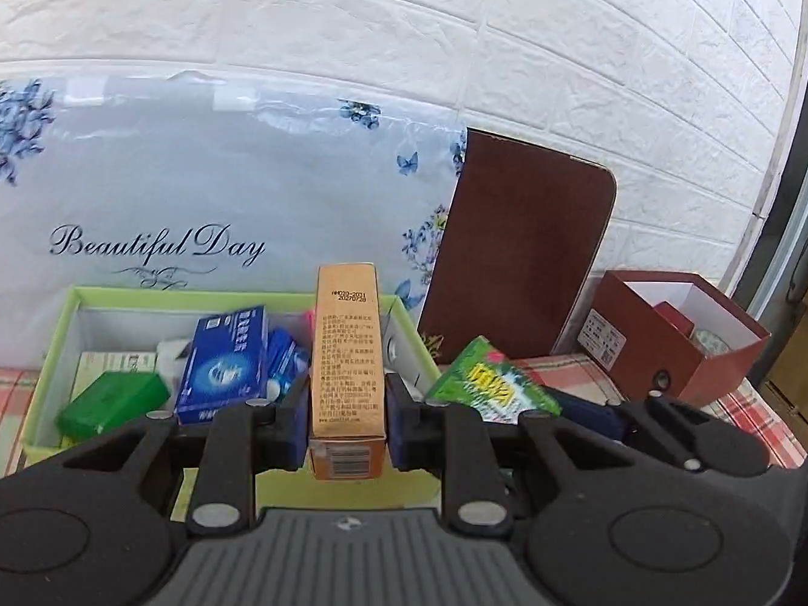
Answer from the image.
Which way should the camera turn, right or left, for the lime-green storage box at pixel (x=99, y=319) to still be visible after whatever is at the centre of the current view has left the frame? Format: JSON
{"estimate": "left"}

Which border of the image, right or left, is nearer to the plaid cloth at pixel (x=571, y=373)? Format: JSON
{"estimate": "right"}

